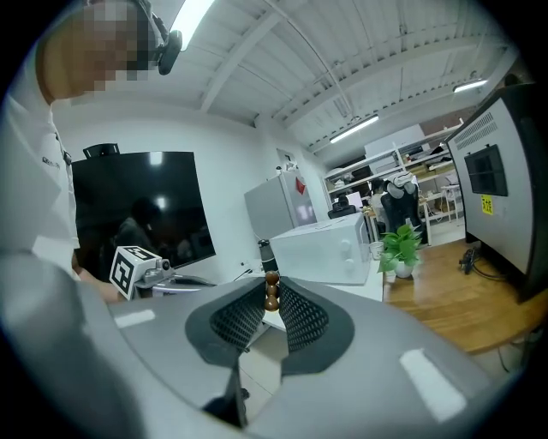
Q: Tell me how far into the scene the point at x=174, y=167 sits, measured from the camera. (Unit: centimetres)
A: Close to 65.9 centimetres.
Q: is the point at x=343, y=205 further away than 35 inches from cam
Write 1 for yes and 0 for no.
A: 1
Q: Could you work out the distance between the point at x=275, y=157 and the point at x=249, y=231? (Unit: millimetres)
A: Just about 1161 millimetres.
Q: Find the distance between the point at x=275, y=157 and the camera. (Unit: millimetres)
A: Approximately 1821 millimetres.
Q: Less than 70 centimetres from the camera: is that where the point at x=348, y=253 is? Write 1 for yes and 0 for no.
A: 1
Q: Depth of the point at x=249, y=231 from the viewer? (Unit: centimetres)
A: I'd estimate 142.2 centimetres.
